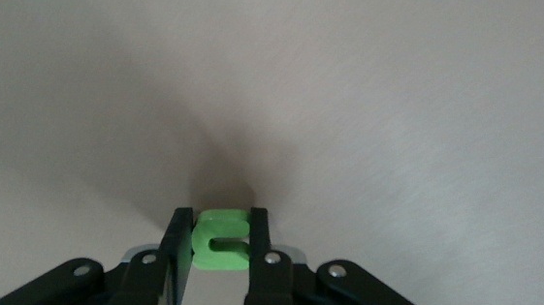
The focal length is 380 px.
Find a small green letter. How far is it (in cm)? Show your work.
Position in the image: (221, 227)
Edges: (220, 209), (220, 269)
Span in pixels = 269 - 209 = 60 px
Actual span: about 2.4 cm
Distance = focal length * actual span / span in pixels = 380 * 2.4 / 60 = 15.2 cm
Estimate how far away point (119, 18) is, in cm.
14.8
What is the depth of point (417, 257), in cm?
16.6
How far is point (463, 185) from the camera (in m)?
0.160
